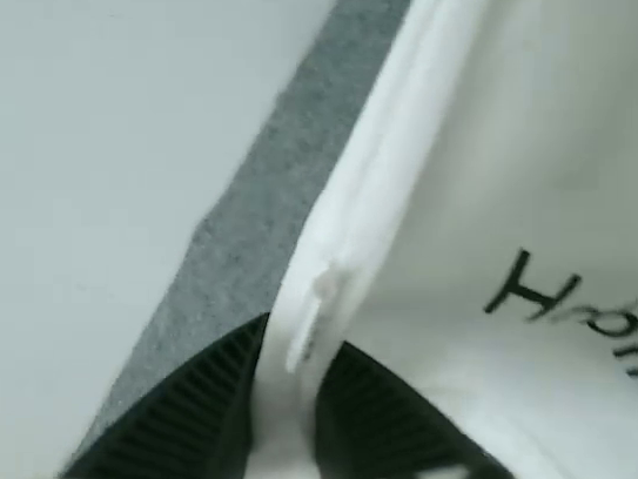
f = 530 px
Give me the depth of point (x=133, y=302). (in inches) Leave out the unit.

15.6

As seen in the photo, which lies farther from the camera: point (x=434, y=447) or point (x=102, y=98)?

point (x=102, y=98)

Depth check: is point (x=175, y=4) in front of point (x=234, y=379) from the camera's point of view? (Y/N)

N

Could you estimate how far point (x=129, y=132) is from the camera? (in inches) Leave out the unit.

12.9

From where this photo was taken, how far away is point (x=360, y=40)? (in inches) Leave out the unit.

11.9

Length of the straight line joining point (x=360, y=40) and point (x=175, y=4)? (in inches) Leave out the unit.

4.2

